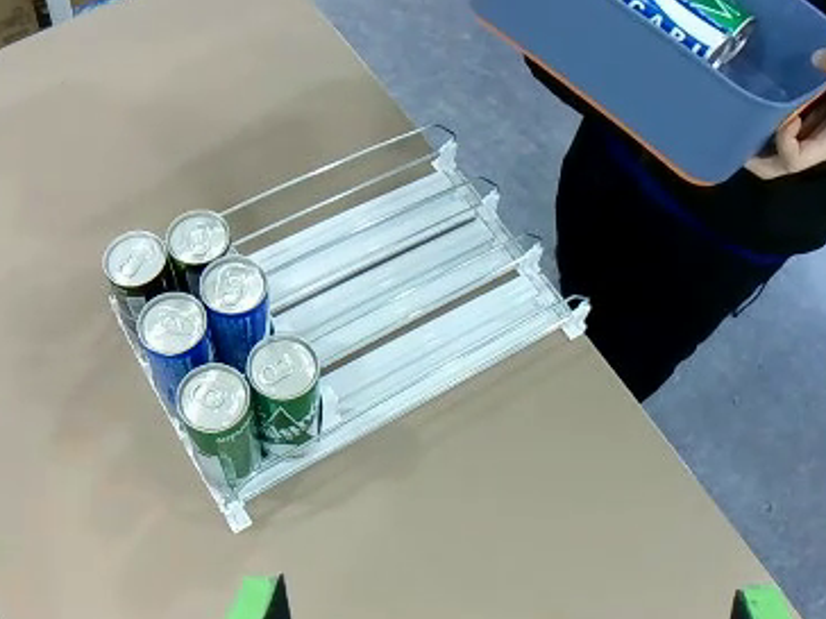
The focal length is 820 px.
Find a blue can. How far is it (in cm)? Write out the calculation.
Pixel: (232, 284)
Edge pixels: (209, 315), (268, 311)
Apparent span = sqrt((268 - 209)^2 + (315 - 311)^2) = 59 px
Real span: about 4.4 cm
Depth = focal length * real span / apparent span = 820 * 4.4 / 59 = 61.2 cm
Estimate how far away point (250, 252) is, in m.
0.76
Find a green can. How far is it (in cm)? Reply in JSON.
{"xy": [212, 400], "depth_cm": 54.4}
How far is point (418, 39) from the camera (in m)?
2.15
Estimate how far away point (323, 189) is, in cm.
80.7
